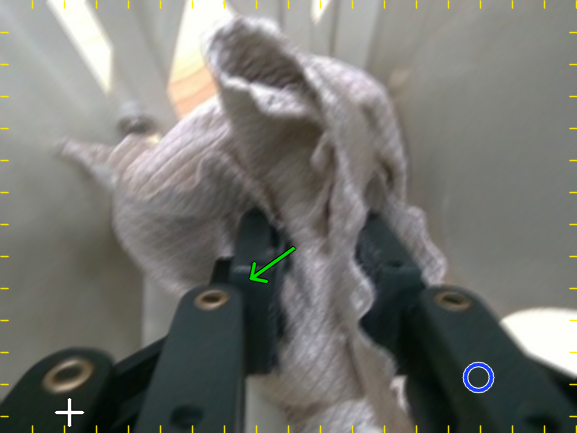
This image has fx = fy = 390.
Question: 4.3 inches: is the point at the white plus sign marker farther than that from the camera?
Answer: No.

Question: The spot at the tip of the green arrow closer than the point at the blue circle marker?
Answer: No.

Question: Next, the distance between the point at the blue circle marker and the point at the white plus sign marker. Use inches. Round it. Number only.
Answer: 2

